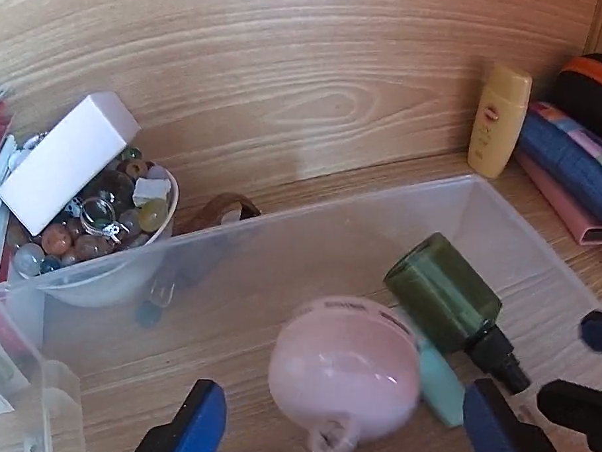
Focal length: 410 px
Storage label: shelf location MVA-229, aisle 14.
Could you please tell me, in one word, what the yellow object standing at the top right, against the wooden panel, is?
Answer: Bottle
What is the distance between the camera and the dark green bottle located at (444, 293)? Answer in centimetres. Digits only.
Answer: 19.6
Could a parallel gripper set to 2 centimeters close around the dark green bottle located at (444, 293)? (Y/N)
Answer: N.
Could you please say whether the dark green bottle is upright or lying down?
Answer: The dark green bottle is lying down.
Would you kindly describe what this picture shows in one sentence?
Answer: A gripper reaches over a clear plastic bin holding a round pink object, a dark green bottle and a teal item, with a bowl of beads, a yellow bottle and other things around it on a wooden surface.
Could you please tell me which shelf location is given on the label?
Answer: The shelf location is MVA-229.
